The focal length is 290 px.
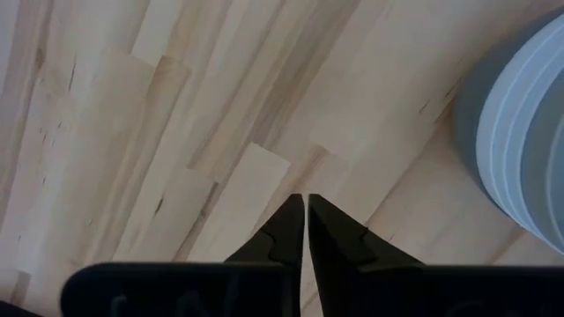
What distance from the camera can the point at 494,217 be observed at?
0.879ft

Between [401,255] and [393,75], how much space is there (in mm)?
200

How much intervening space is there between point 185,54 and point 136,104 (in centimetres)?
6.2

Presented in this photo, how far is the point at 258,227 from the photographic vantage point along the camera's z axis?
27.9cm

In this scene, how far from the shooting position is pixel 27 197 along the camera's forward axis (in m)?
0.28

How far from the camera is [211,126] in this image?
0.25 meters

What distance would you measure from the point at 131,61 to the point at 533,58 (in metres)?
0.27

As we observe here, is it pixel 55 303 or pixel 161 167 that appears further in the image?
pixel 55 303

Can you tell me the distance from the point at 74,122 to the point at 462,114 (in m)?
0.33

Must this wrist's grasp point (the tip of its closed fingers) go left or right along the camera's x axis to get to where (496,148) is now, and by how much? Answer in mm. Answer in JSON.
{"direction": "right", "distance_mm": 124}

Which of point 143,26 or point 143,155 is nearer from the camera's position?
point 143,26

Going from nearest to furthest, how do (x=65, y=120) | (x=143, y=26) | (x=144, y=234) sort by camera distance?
1. (x=143, y=26)
2. (x=65, y=120)
3. (x=144, y=234)

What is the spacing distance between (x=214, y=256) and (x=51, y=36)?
0.781 ft

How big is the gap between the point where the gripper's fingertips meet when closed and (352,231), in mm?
36

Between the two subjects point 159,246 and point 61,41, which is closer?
point 61,41

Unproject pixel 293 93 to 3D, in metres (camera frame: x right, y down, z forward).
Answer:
(0.008, -0.056, 0.236)

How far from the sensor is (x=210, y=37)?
223mm

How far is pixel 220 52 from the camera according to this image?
22.7 centimetres

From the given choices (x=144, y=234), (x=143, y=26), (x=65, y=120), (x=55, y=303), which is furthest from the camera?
(x=55, y=303)

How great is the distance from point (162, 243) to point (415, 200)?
0.825 feet

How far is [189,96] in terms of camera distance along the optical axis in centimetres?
23.9

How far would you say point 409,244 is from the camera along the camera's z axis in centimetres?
28.1

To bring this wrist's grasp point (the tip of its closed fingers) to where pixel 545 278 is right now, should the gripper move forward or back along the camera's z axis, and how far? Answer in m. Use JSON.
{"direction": "back", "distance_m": 0.075}

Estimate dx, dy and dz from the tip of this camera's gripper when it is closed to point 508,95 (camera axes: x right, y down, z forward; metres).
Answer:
(0.121, -0.057, 0.055)

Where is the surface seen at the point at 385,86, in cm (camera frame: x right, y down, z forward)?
(8.3, -6.1, 23.2)

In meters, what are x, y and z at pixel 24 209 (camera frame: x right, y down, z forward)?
(-0.257, 0.047, 0.280)

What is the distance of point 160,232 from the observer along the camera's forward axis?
28.4 centimetres
